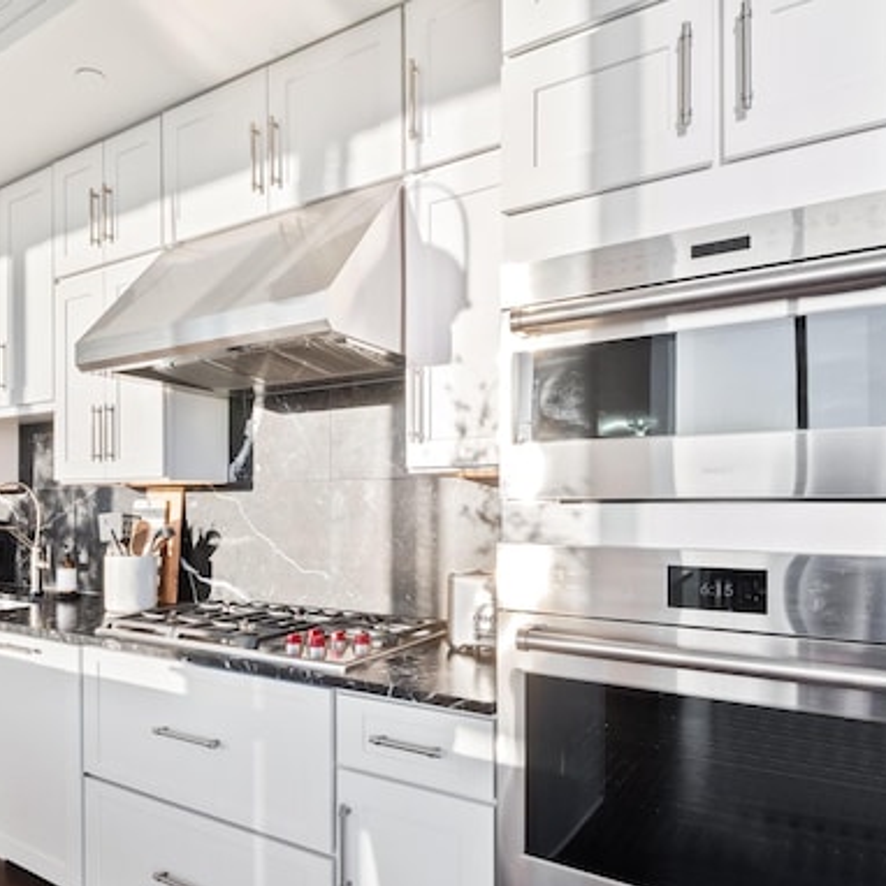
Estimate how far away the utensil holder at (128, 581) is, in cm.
268.4
